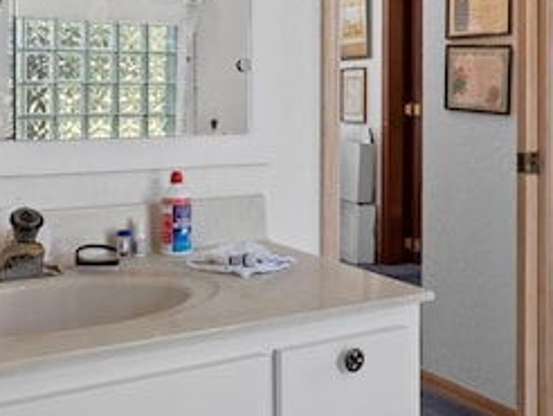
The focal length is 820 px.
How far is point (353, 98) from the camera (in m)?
5.762
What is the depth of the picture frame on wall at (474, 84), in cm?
288.9
